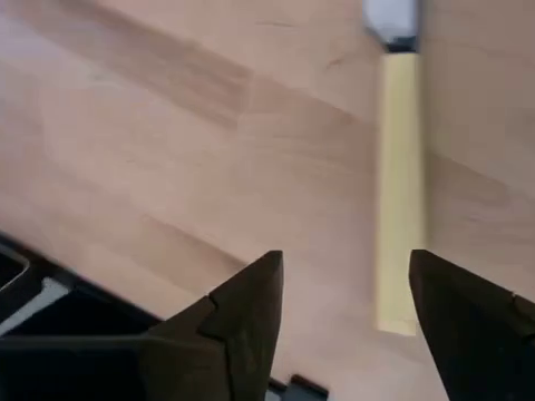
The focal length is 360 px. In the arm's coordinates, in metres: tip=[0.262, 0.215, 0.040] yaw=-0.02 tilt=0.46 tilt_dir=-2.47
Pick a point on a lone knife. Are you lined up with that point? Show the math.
Lone knife: pixel (400, 191)
Going straight down, the gripper lands at: (375, 193)
Gap right in the picture ≈ 0.010 m
Gap up in the picture ≈ 0.007 m
Picture right, in the arm's axes = (cos(yaw), sin(yaw)) = (cos(-0.02), sin(-0.02)) = (1.000, -0.020)
Picture up, in the arm's axes = (-sin(yaw), cos(yaw)) = (0.020, 1.000)
Move = gap right · picture right + gap up · picture up = 0.010 · (1.000, -0.020) + 0.007 · (0.020, 1.000) = (0.010, 0.007) m
New position = tip + move = (0.262, 0.215) + (0.010, 0.007) = (0.272, 0.222) m
Length of the move = √(0.010² + 0.007²) = 0.012 m
Lined up (within 0.02 m)? 0.012 < 0.02, so yes
